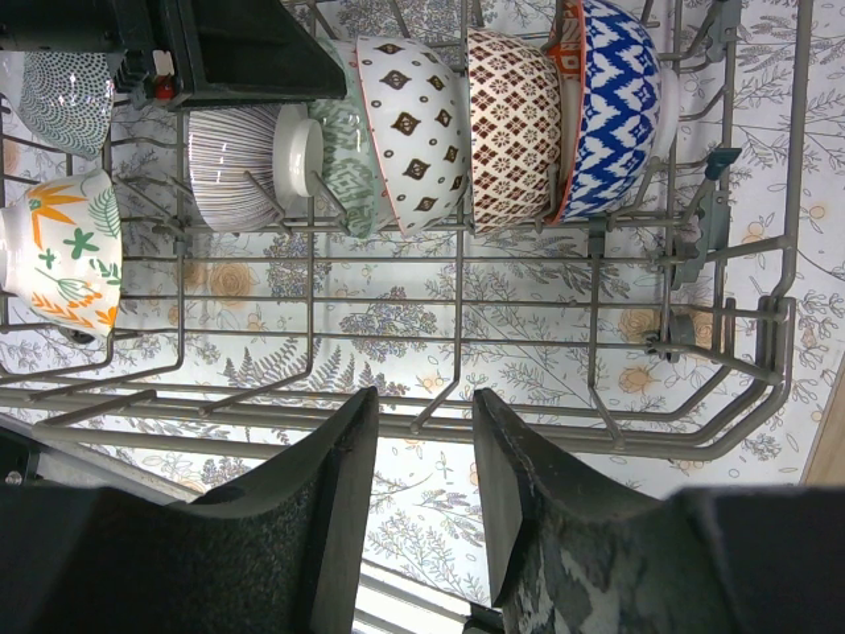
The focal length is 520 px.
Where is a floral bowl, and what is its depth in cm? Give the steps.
Pixel: (60, 234)
Edge pixels: (61, 178), (61, 324)
Size in pixels = 324 - 178 = 146 px
Real size ≈ 9.6 cm
Depth = focal length * real size / size in pixels = 520 * 9.6 / 146 = 34.2 cm
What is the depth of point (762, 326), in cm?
21.2
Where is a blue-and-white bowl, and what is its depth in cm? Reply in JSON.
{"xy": [621, 69], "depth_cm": 22.5}
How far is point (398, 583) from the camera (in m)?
0.405
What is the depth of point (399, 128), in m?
0.254
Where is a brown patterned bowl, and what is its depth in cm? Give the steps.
Pixel: (515, 89)
Edge pixels: (513, 37), (519, 221)
Size in pixels = sqrt((519 - 513)^2 + (221 - 37)^2) = 184 px
Real size ≈ 9.1 cm
Depth = focal length * real size / size in pixels = 520 * 9.1 / 184 = 25.7 cm
